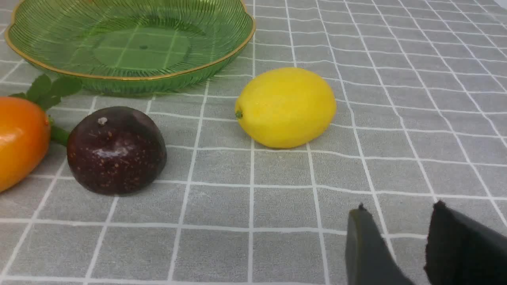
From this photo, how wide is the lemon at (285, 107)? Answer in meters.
Somewhere near 0.079m.
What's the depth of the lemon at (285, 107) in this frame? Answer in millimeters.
Roughly 273mm.
